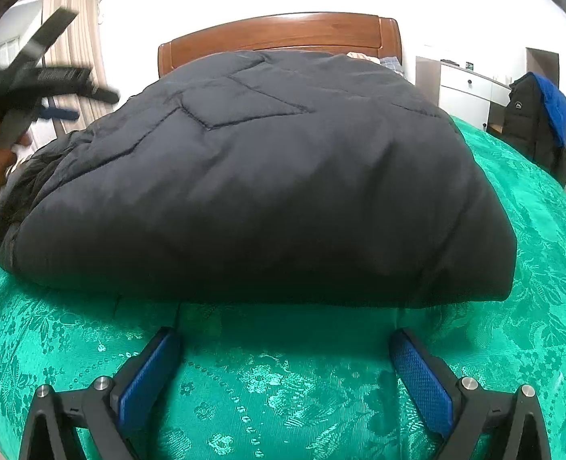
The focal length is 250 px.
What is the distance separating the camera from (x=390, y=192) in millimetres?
64

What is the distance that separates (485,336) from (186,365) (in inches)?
5.44

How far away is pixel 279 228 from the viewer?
0.064m

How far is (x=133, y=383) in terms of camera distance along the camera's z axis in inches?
2.20

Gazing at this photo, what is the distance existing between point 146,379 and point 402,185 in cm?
10.2

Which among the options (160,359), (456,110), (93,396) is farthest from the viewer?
(456,110)

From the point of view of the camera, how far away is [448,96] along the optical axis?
3.737 ft

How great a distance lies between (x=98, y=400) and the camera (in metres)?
0.042

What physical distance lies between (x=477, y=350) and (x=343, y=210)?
93mm

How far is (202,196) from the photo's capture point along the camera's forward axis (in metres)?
0.063

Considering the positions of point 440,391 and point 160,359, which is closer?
point 440,391

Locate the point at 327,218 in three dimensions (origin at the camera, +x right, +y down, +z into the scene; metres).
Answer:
(0.011, -0.003, 0.063)

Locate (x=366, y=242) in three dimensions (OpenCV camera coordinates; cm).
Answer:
(2.2, 0.3, 6.4)

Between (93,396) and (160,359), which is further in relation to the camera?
(160,359)

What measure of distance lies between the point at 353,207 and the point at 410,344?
6.0 cm

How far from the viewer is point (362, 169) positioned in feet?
0.205

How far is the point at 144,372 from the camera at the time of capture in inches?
2.48

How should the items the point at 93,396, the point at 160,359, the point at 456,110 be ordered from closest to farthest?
the point at 93,396 < the point at 160,359 < the point at 456,110

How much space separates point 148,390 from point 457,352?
12.6cm

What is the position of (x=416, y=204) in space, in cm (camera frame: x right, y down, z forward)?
(3.8, -0.8, 6.3)

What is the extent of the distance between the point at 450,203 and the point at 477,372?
0.075 meters

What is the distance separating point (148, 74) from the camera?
168.6 centimetres
